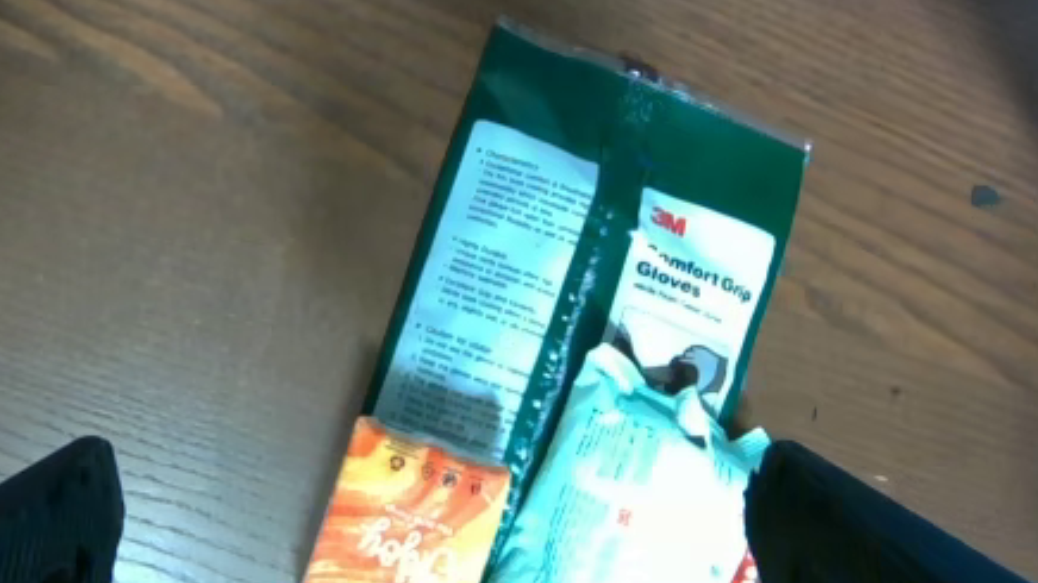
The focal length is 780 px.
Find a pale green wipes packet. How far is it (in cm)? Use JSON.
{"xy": [622, 555], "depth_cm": 24.5}
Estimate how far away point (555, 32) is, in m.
0.306
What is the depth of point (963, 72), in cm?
33.8
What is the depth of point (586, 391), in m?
0.256
